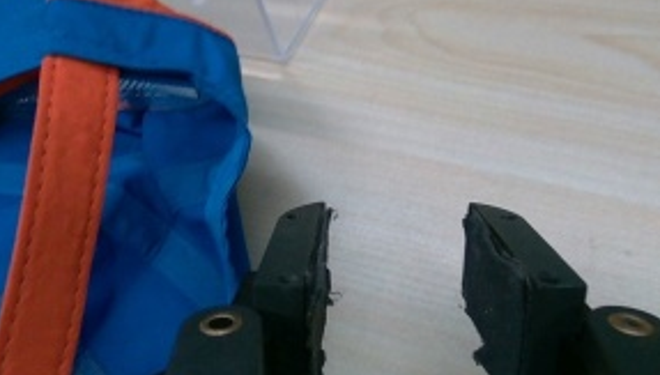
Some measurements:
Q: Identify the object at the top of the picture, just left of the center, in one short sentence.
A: It is part of a clear, transparent plastic object, possibly a container.
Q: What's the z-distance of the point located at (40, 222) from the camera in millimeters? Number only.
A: 97
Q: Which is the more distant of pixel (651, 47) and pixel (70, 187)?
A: pixel (651, 47)
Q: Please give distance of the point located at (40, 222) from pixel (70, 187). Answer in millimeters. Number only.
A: 9
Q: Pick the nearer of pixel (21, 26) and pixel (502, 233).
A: pixel (502, 233)
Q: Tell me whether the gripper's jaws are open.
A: Yes, the gripper's jaws are open with a gap between them.
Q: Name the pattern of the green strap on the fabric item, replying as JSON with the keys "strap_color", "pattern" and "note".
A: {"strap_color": "orange", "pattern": "plain, with stitching along the edges", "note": "The strap is orange, not green."}
